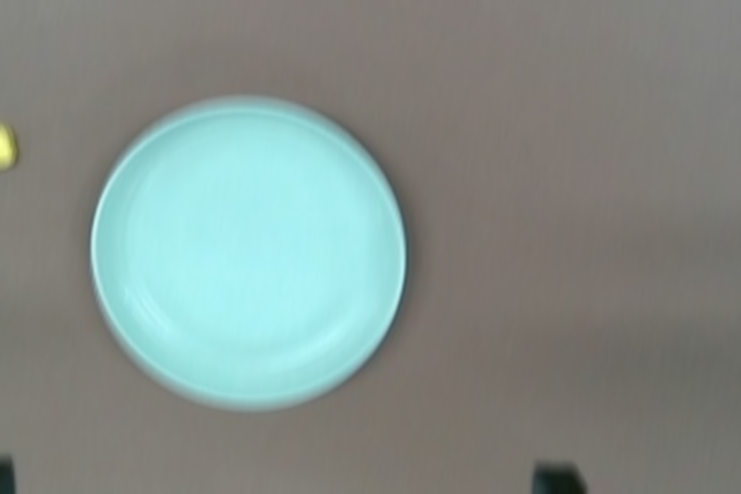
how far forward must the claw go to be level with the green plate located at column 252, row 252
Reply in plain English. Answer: For the fingertips to be even with the green plate located at column 252, row 252, the arm must advance 407 mm.
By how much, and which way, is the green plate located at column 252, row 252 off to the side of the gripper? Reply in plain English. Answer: The horizontal offset in the image from the tool tip to the green plate located at column 252, row 252 is 41 mm to the left.
